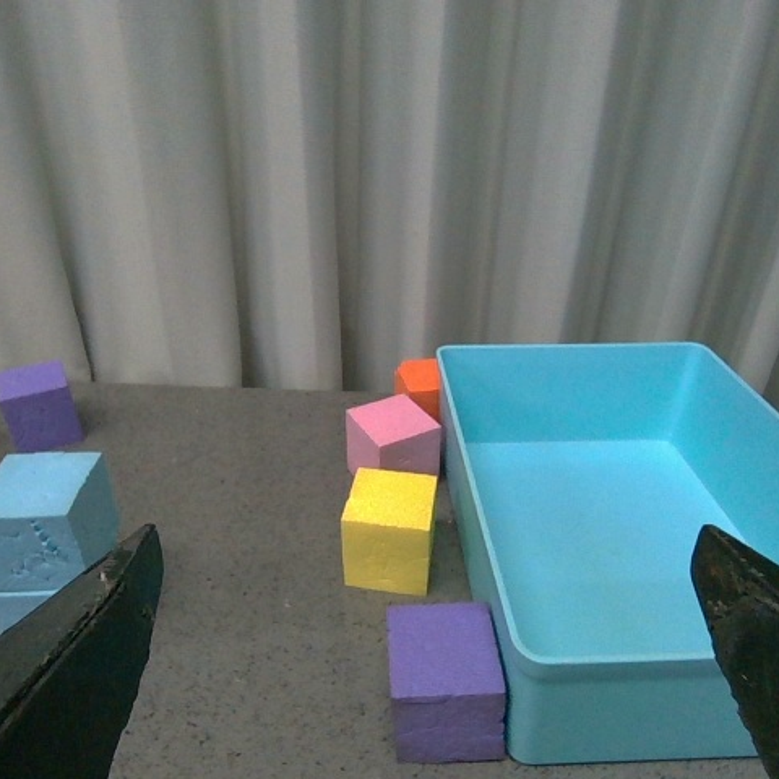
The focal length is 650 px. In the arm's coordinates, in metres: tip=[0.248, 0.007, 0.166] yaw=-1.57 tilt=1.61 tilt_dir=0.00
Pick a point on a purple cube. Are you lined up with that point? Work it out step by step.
Purple cube: pixel (445, 675)
Spot straight below the gripper: below the picture
Gap right in the picture ≈ 0.029 m
Gap up in the picture ≈ 0.148 m
Picture right, in the arm's axes = (cos(yaw), sin(yaw)) = (cos(-1.57), sin(-1.57)) = (0.001, -1.000)
Picture up, in the arm's axes = (-sin(yaw), cos(yaw)) = (1.000, 0.001)
Move = gap right * picture right + gap up * picture up = 0.029 * (0.001, -1.000) + 0.148 * (1.000, 0.001) = (0.148, -0.029) m
New position = tip + move = (0.248, 0.007) + (0.148, -0.029) = (0.396, -0.022) m
Distance to move = sqrt(0.148^2 + (-0.029)^2) = 0.151 m
Lined up (within 0.02 m)? 0.151 >= 0.02, so no
